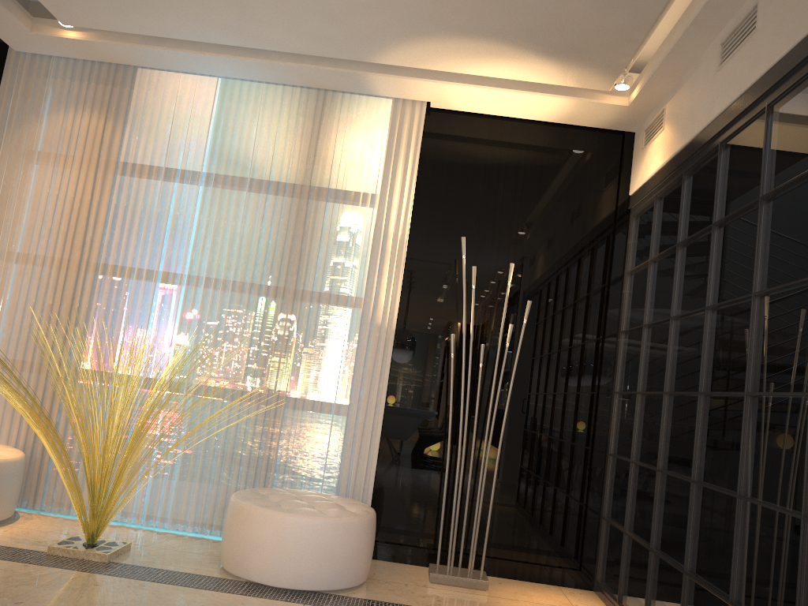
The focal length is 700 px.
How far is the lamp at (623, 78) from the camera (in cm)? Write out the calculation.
Edge pixels: (629, 70), (615, 90)
Actual span ~ 13.2 cm
Apparent span = sqrt((629 - 615)**2 + (90 - 70)**2) = 24 px
Distance from the camera = focal length * actual span / apparent span = 700 * 13.2 / 24 = 385.0 cm
